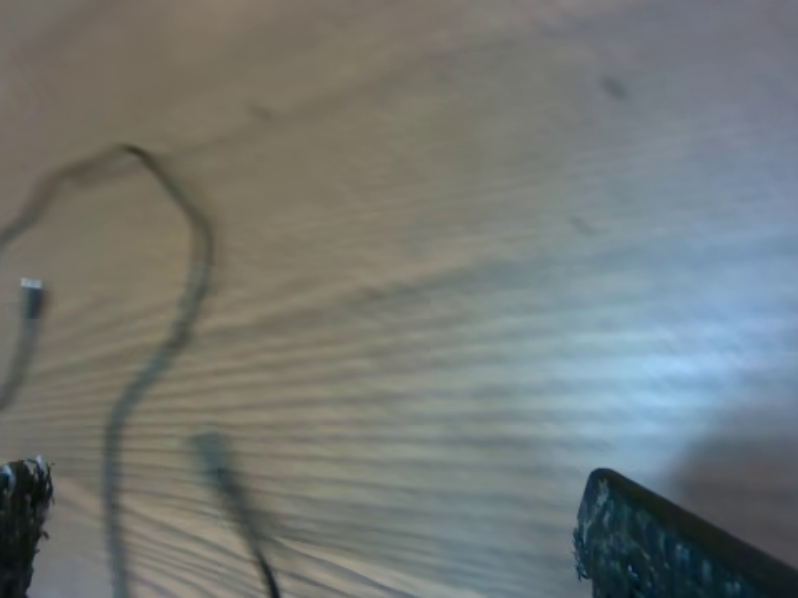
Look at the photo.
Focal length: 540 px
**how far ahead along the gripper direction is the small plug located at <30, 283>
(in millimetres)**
319

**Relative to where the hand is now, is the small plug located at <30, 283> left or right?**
left

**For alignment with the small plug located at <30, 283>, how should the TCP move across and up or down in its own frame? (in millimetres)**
232 left, 97 down

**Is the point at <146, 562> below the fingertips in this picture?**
yes

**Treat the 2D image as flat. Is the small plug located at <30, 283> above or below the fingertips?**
above

